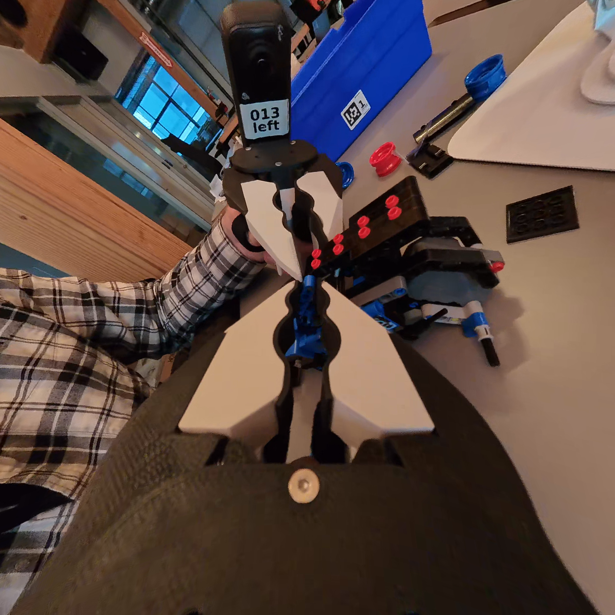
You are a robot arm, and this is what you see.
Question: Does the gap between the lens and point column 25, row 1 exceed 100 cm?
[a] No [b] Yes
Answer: b

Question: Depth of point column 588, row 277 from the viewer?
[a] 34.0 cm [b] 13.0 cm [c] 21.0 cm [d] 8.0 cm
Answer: b

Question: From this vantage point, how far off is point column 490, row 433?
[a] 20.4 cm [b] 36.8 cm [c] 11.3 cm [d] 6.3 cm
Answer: d

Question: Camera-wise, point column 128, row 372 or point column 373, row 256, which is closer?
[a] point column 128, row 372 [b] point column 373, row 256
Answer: b

